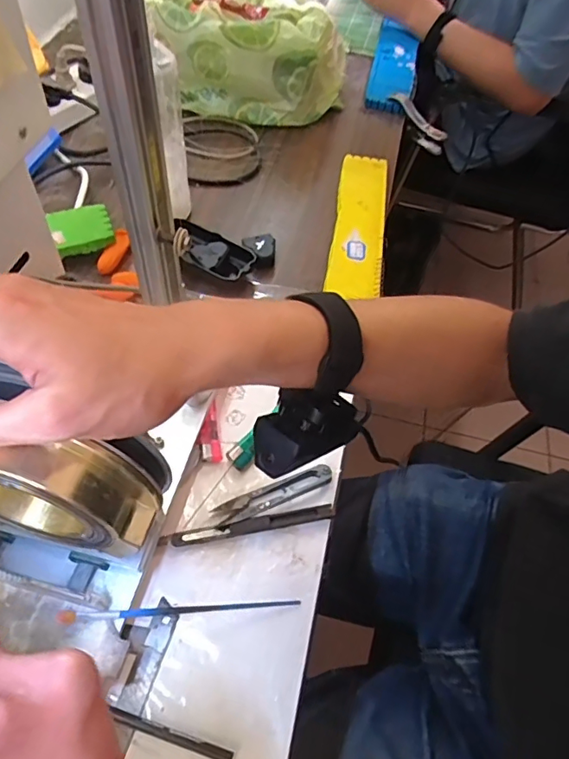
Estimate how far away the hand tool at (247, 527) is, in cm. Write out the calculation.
Opposite edges: (159, 544), (334, 510)
Actual size parallel to the image plane ~ 14.2 cm
Size in the image = sqrt((334 - 159)**2 + (544 - 510)**2) = 178 px
Focal length ~ 520 px
Distance = focal length * actual size / size in the image = 520 * 14.2 / 178 = 41.5 cm
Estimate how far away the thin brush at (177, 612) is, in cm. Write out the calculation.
Opposite edges: (57, 616), (300, 604)
Actual size parallel to the image plane ~ 17.3 cm
Size in the image = sqrt((300 - 57)**2 + (616 - 604)**2) = 243 px
Distance = focal length * actual size / size in the image = 520 * 17.3 / 243 = 37.0 cm
